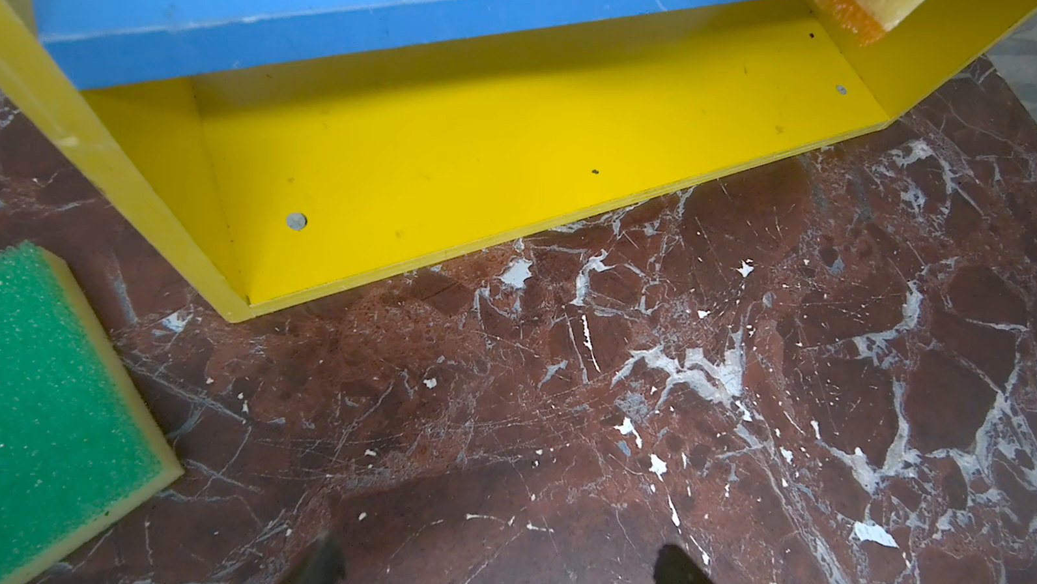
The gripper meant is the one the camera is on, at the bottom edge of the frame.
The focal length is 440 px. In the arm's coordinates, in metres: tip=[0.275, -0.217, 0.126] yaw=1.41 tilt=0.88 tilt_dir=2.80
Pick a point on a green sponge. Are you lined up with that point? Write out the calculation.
Green sponge: pixel (19, 438)
Spot straight below the gripper: (438, 545)
Offset right in the image ≈ -0.162 m
Offset up in the image ≈ 0.038 m
Image right, in the arm's axes = (cos(yaw), sin(yaw)) = (cos(1.41), sin(1.41)) = (0.160, 0.987)
Image up, in the arm's axes = (-sin(yaw), cos(yaw)) = (-0.987, 0.160)
Move = offset right · image right + offset up · image up = -0.162 · (0.160, 0.987) + 0.038 · (-0.987, 0.160) = (-0.063, -0.154) m
Goal = tip + move = (0.275, -0.217) + (-0.063, -0.154) = (0.212, -0.371) m
Distance to move = √((-0.063)² + (-0.154)²) = 0.166 m
Lined up (within 0.02 m)? 0.166 ≥ 0.02, so no
